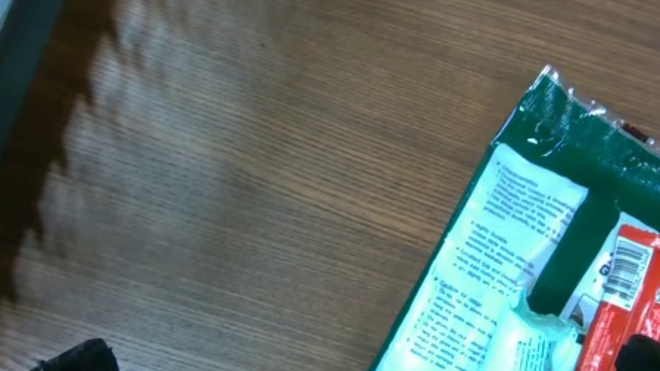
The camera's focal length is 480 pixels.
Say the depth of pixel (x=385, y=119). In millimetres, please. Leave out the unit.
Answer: 259
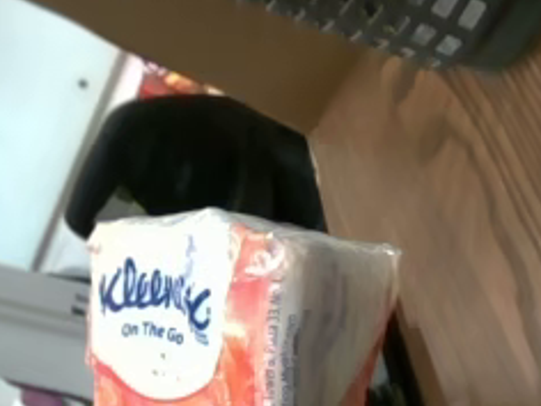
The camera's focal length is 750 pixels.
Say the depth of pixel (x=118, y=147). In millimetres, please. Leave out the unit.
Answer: 1546
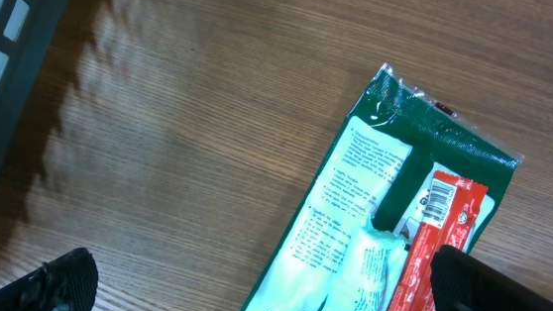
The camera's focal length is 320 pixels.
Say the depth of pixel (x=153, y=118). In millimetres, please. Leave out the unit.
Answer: 252
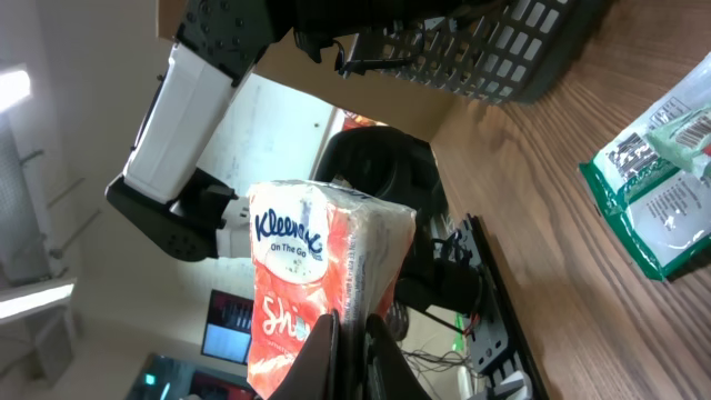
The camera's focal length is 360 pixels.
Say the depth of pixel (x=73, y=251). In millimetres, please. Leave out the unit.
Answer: 3280
